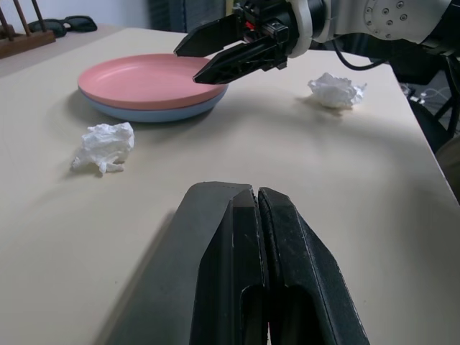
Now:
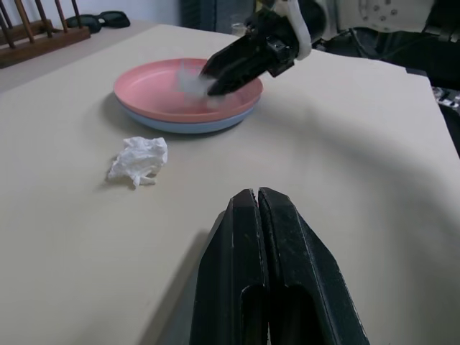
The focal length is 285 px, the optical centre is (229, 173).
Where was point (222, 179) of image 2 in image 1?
[193, 162]
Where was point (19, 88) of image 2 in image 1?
out of view
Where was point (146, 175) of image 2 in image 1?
[114, 162]
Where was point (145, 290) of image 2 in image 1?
[112, 272]
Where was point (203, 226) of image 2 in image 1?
[171, 205]
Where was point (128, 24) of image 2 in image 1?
[95, 29]
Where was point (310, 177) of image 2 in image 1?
[283, 156]
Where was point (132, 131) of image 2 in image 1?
[99, 123]
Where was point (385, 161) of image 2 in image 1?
[355, 138]
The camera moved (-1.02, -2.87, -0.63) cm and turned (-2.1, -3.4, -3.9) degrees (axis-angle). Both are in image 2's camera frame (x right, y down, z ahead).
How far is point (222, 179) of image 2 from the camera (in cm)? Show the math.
Same point in image 1: (193, 162)
Lens distortion: small
With the camera's turn undone = (193, 162) rotated by (2.1, 3.4, 3.9) degrees = (211, 150)
Shift in y = 150 − 179 = -29 px
Pixels from centre = 150 − 173 = -23 px
Depth = (focal length × move down − pixels from centre × move ahead) / shift = (285 × (-2.87) − (-23) × (-0.63)) / (-29) = (-817.95 − 14.49) / (-29) = -832.44 / (-29) = 28.7 cm
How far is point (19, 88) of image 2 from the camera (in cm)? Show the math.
Same point in image 1: out of view, so can't triangulate
Depth ≈ 40.3 cm
